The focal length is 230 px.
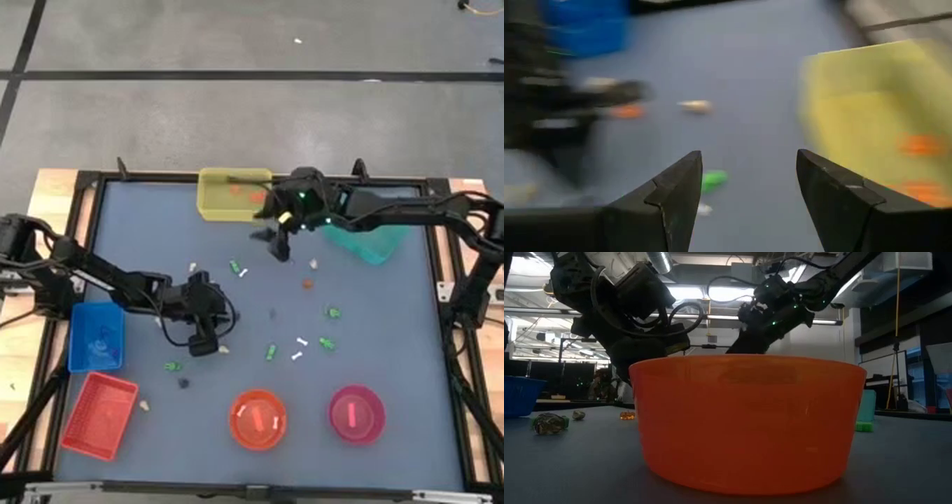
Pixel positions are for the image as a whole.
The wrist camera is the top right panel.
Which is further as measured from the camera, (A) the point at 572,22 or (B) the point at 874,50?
(A) the point at 572,22

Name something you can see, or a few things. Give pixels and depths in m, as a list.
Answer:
- yellow tray (868, 105): 0.279 m

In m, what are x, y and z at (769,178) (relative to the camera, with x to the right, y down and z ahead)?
(0.045, 0.056, 0.238)

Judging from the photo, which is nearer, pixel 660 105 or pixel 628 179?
pixel 628 179

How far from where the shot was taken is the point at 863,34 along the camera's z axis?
337mm

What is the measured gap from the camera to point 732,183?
0.783 feet

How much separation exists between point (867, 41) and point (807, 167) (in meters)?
0.321

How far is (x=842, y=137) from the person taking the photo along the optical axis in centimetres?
25.7

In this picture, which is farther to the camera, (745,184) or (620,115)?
(620,115)

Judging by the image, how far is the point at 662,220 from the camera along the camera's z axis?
6.0 cm

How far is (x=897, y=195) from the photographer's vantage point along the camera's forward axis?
0.207 ft

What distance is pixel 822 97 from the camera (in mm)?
288

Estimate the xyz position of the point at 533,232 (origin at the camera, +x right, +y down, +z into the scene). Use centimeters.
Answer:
(-3.1, 1.7, 3.6)

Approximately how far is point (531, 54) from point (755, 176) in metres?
0.227

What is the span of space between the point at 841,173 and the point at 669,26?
0.419 metres

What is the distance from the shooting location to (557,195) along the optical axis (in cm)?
24.7

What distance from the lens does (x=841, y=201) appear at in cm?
7.1

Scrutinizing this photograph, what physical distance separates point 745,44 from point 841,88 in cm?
16.6
